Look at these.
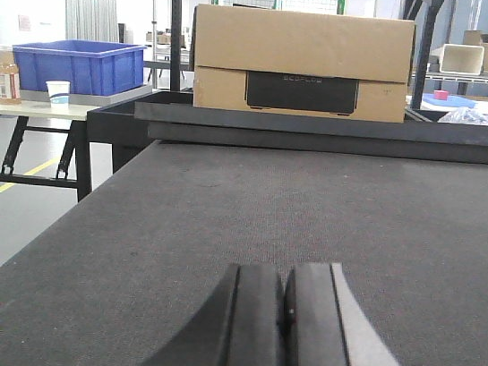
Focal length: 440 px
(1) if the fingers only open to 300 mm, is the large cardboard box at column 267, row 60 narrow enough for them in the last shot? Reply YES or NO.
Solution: YES
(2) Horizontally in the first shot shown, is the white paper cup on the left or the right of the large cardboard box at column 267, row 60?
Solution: left
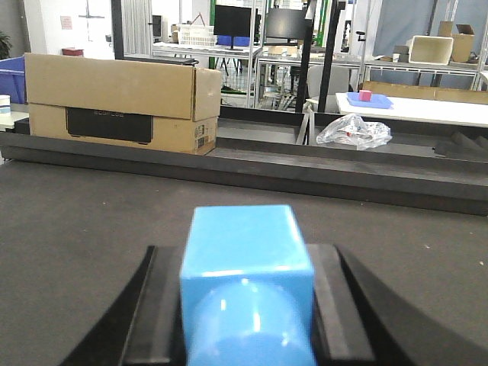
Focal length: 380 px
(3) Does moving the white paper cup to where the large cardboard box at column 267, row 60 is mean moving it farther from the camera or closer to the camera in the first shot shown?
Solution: closer
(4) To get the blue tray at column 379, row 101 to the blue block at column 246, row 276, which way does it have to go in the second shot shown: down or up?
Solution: down
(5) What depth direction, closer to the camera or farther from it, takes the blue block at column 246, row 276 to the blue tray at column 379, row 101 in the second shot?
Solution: farther
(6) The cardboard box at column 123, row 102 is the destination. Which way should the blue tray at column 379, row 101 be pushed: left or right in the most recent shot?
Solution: left
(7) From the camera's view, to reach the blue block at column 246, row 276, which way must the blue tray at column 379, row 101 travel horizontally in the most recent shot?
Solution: left
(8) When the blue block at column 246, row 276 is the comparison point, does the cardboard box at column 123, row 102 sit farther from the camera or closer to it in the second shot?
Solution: farther
